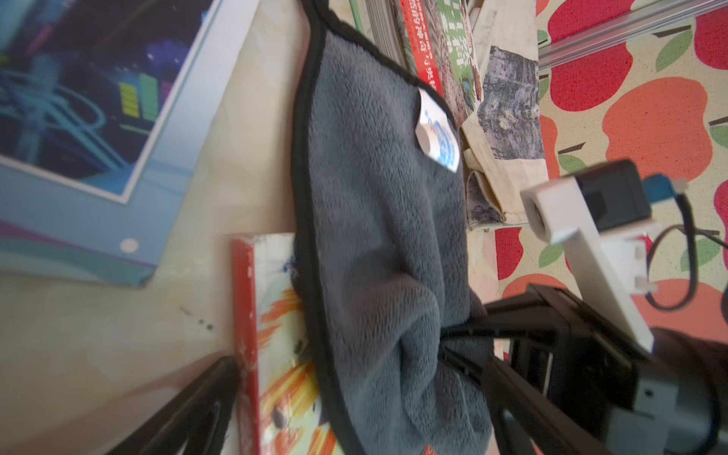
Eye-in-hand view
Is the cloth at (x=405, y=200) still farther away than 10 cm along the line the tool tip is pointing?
no
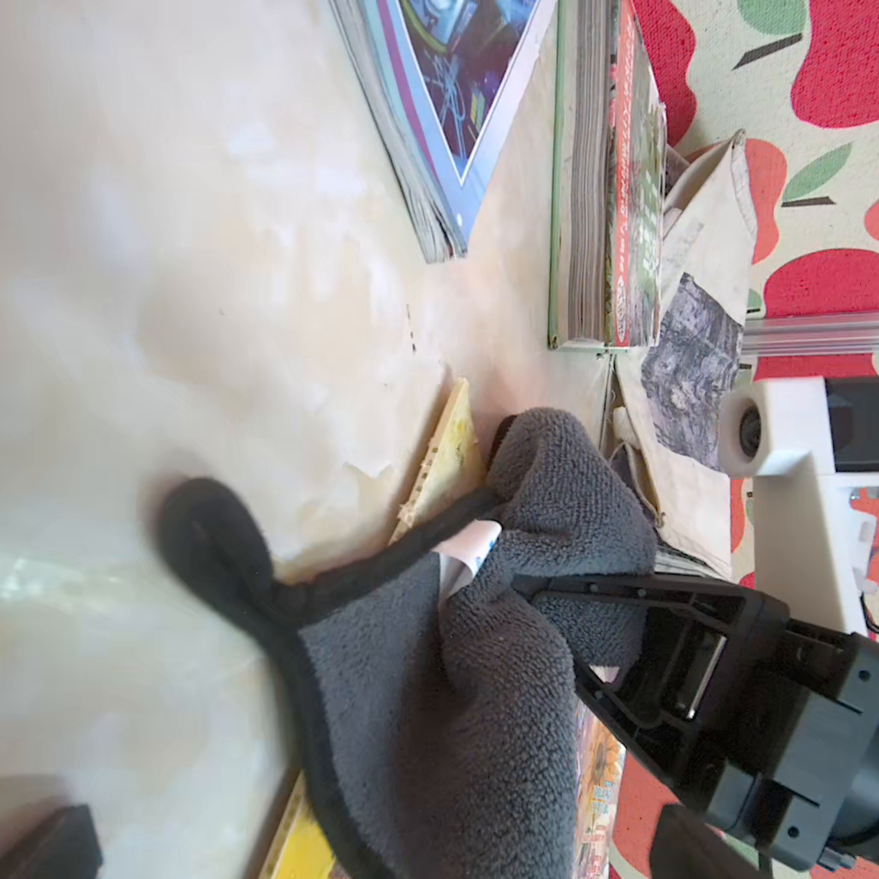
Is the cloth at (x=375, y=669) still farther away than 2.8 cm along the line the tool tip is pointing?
yes
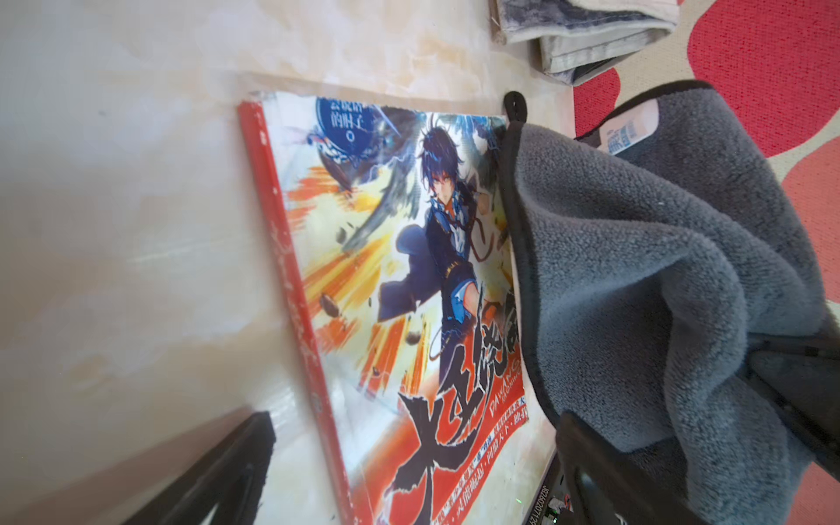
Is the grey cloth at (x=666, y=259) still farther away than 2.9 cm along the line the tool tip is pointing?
yes
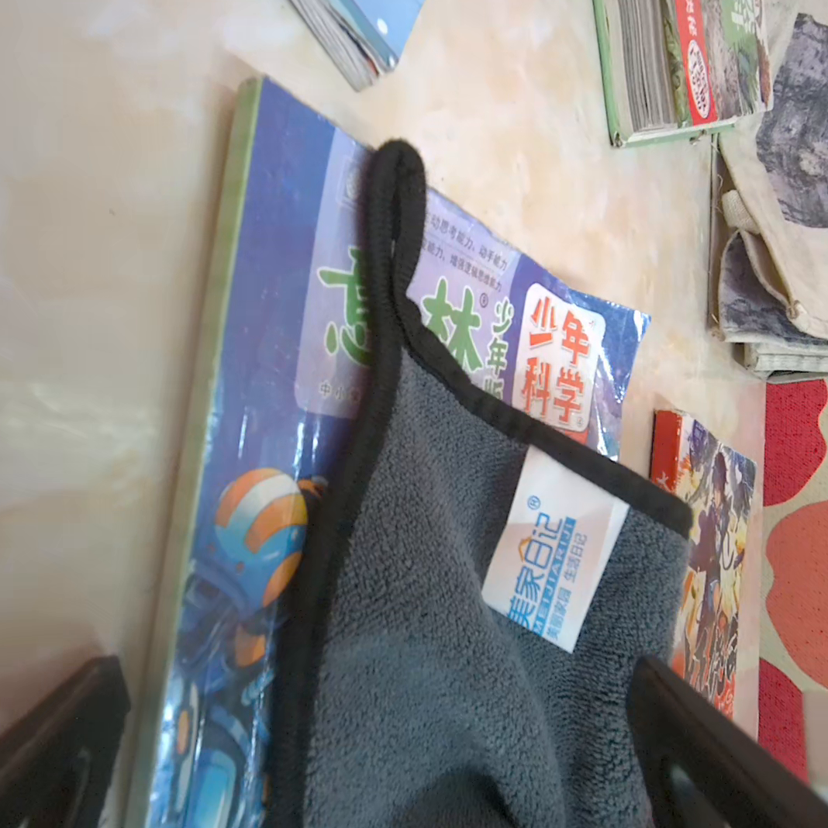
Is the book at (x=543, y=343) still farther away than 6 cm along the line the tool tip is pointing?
yes
